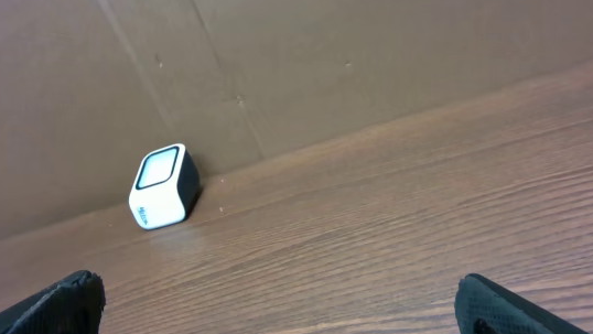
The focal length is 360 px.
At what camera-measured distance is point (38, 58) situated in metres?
0.61

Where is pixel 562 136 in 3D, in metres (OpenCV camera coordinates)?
(0.305, -0.036, 0.414)

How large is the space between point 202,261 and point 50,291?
390mm

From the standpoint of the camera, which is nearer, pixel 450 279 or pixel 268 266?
pixel 450 279

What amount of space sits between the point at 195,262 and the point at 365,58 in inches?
15.51

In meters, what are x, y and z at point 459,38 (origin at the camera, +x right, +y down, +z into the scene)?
(0.245, -0.195, 0.539)

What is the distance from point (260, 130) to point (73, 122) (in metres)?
0.37

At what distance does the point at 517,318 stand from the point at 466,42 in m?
0.56

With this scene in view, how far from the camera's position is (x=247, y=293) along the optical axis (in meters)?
0.37

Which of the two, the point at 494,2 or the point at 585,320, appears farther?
the point at 494,2

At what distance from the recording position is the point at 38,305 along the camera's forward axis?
0.07 meters

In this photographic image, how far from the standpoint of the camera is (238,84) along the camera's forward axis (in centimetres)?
60.4

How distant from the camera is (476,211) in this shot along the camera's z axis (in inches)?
14.19

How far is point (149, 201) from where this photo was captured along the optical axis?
54.8 cm

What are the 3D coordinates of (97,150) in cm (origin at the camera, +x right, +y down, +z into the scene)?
(-39.6, -3.3, 69.6)

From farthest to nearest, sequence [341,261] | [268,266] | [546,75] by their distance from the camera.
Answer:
[546,75]
[268,266]
[341,261]

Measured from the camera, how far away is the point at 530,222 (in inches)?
12.80

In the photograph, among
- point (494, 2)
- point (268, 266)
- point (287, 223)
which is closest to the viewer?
point (268, 266)

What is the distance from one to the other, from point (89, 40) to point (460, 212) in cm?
61.5

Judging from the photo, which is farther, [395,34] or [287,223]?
[395,34]

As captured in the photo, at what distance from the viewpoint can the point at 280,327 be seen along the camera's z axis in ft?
1.05

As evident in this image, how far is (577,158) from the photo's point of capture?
375 mm

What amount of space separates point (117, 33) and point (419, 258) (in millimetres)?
563
